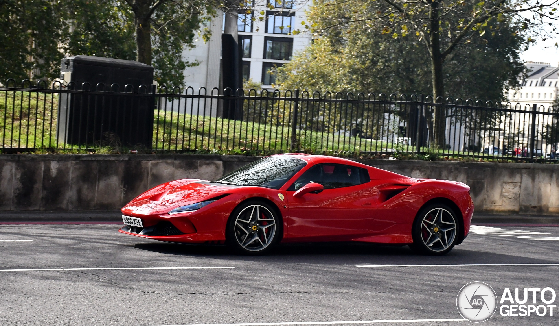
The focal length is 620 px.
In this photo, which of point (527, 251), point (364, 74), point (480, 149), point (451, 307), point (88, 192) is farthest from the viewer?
point (364, 74)

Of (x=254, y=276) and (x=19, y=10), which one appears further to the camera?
(x=19, y=10)

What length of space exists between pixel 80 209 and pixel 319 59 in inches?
1409

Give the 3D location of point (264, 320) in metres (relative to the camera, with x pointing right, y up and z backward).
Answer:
(-0.12, -1.21, -4.80)

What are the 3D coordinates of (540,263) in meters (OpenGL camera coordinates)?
(3.54, -1.36, -8.45)

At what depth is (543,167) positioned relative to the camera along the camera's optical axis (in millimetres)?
15438

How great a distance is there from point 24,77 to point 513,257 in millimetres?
19431

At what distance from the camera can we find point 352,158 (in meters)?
14.2

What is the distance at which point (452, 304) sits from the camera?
5734 millimetres

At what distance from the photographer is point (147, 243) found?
329 inches

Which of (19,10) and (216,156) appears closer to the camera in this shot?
(216,156)

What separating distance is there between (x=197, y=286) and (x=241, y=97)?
312 inches

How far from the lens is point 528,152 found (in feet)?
51.9

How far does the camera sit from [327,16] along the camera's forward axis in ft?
133

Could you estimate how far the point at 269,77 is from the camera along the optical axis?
7781 centimetres

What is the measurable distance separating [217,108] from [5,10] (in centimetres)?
1127

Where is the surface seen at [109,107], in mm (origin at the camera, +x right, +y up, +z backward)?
(-3434, 1123, -12586)

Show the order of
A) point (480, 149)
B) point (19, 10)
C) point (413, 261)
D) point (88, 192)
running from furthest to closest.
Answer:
point (19, 10) > point (480, 149) > point (88, 192) > point (413, 261)

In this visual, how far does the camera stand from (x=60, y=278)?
234 inches

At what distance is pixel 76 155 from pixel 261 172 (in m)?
4.91

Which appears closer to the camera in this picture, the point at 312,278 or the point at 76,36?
the point at 312,278

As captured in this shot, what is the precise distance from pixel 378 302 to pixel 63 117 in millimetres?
9202

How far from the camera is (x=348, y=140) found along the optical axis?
48.9 feet
